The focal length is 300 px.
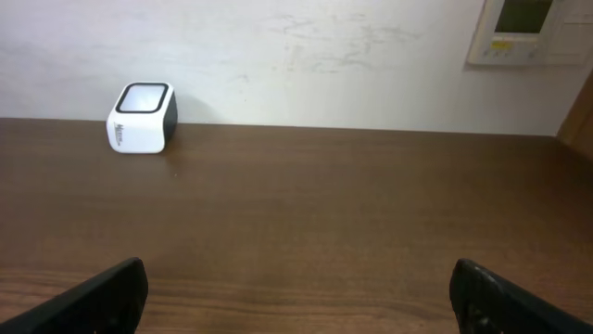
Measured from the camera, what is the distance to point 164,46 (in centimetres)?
55.2

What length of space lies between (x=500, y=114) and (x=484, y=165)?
0.178 meters

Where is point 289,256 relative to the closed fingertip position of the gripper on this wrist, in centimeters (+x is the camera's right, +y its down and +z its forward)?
(-0.4, 6.2, 22.7)

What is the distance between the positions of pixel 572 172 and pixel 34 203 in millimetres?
822

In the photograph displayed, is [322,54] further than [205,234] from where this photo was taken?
Yes

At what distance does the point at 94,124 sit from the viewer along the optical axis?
1.970 ft

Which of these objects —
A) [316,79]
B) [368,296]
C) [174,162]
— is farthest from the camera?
[316,79]

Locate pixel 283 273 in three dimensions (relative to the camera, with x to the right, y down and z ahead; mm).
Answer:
(-11, 108, 302)

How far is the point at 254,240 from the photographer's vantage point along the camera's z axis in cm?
34.0

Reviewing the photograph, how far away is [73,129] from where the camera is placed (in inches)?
22.81

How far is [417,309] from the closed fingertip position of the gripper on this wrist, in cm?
23.1

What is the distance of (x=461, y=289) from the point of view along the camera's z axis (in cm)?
8.8

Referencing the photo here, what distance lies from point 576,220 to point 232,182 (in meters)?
0.471

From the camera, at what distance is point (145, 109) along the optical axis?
1.637 ft

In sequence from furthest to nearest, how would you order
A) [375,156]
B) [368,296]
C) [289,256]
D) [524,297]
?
1. [375,156]
2. [289,256]
3. [368,296]
4. [524,297]

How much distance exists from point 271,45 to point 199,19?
133mm

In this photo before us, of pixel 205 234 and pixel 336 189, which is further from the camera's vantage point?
pixel 336 189

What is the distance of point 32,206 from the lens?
37.5cm

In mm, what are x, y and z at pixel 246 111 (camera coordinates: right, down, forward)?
(-96, -110, 615)

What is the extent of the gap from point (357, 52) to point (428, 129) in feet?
0.751

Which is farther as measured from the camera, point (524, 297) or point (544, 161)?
point (544, 161)

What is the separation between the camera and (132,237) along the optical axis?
0.335 metres

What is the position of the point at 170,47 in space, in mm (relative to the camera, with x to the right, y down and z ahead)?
(-229, -218, 553)

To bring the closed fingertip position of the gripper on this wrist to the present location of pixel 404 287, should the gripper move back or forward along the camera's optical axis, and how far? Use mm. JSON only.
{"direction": "forward", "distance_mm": 198}

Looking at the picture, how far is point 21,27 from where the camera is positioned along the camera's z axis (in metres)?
0.535

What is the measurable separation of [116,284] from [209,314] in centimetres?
20.6

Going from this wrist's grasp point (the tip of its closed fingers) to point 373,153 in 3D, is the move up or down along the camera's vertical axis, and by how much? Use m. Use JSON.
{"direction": "up", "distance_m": 0.057}
